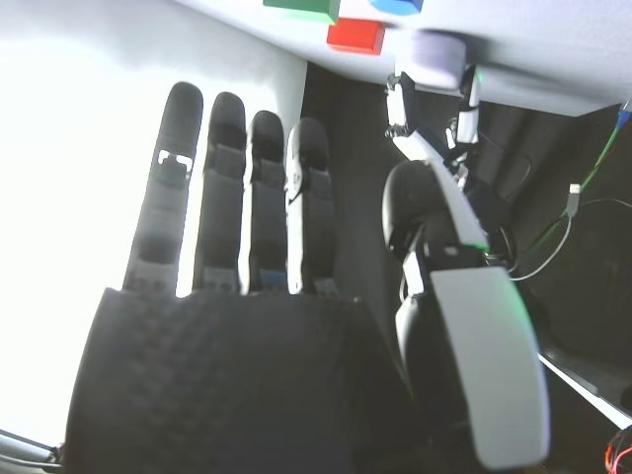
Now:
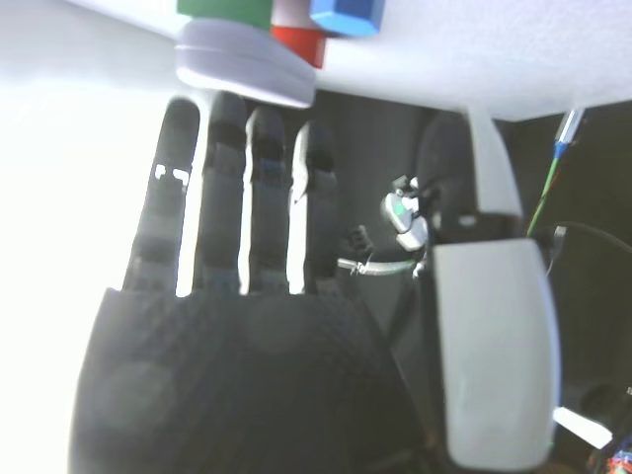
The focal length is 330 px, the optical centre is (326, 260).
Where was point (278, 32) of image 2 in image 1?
[342, 23]
